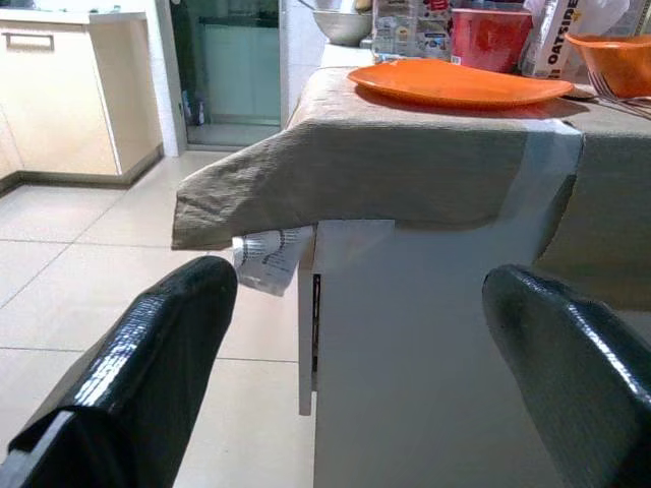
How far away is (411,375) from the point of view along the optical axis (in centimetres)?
49.1

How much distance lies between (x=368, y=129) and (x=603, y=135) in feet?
0.615

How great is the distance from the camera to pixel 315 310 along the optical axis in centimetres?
44.7

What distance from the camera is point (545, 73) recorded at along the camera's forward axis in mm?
585

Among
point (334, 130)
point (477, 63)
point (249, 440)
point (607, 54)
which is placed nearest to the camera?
point (334, 130)

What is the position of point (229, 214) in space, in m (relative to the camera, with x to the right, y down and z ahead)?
(-0.081, -0.025, 0.333)

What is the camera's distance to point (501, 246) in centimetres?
38.5

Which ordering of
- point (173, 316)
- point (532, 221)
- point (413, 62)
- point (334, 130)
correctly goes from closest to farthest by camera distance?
1. point (173, 316)
2. point (334, 130)
3. point (532, 221)
4. point (413, 62)

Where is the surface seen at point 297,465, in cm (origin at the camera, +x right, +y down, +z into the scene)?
(-6.5, 44.8, 83.8)

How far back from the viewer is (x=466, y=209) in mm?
349

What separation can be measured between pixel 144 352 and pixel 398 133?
28.7 centimetres

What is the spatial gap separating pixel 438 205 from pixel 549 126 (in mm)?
109

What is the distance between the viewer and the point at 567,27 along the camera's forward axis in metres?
0.552

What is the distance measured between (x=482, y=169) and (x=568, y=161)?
0.069 metres

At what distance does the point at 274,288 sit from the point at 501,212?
8.43 inches

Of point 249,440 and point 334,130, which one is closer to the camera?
point 334,130

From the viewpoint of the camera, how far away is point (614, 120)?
1.183 ft

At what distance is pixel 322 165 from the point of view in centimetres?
32.8

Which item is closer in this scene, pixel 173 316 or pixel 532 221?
pixel 173 316

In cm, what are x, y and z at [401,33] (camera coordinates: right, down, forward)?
(11.7, -34.9, 67.2)

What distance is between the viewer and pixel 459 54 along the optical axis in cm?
62.6

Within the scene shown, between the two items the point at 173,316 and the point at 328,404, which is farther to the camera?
the point at 328,404

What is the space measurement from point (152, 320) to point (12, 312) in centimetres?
144.2
